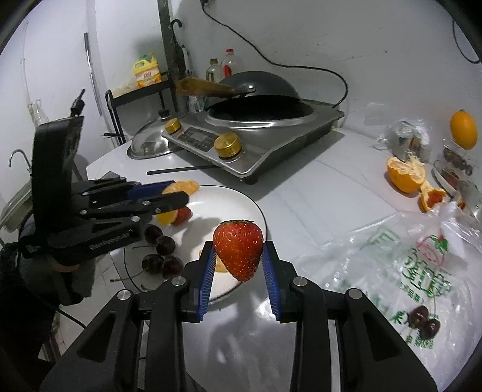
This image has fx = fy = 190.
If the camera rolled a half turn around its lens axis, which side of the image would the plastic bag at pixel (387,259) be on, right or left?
Left
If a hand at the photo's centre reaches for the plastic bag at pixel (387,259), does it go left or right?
Right
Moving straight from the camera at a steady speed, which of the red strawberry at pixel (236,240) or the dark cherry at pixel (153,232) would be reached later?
The dark cherry
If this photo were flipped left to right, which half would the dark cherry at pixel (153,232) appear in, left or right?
Right
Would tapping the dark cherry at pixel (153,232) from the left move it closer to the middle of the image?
Yes
